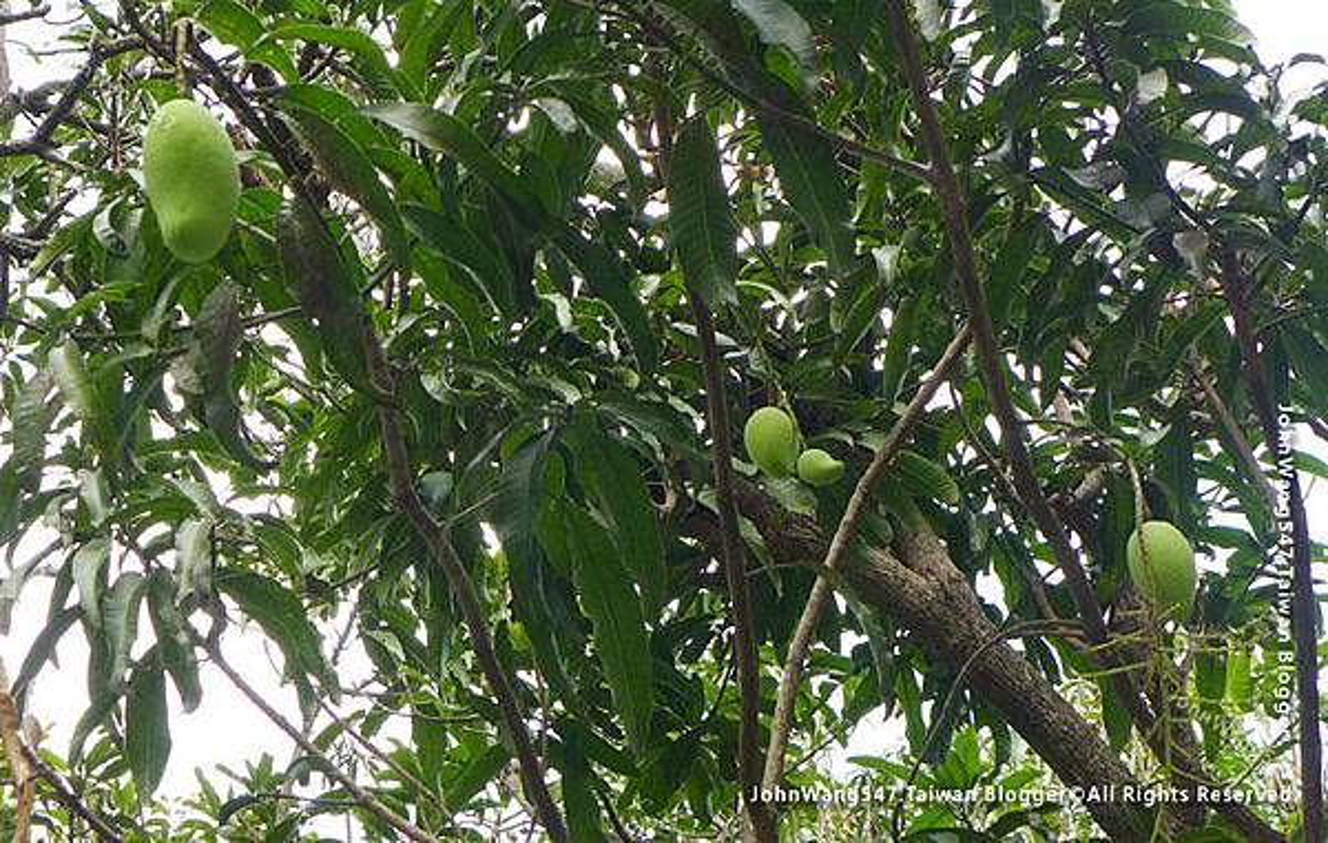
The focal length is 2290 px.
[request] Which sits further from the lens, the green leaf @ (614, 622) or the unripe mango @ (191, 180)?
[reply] green leaf
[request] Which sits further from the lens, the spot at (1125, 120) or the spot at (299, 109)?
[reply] spot at (1125, 120)
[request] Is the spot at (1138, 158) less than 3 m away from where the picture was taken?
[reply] Yes.
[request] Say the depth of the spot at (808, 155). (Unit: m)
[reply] 1.86
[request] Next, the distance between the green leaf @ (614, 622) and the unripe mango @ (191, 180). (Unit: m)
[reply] 0.60
